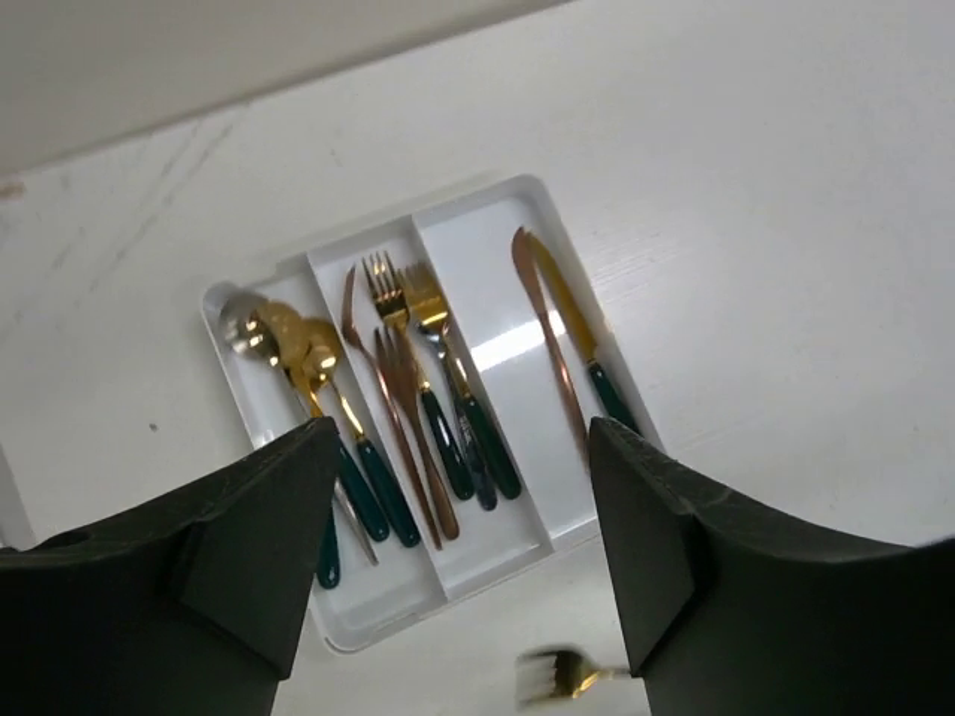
* **L/R offset from the fingertips to the gold fork at pixel [552, 674]:** 58 mm right
* **the green-handled knife horizontal side vs hand:** right
* **end effector tip to the tray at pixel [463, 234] distance:** 331 mm
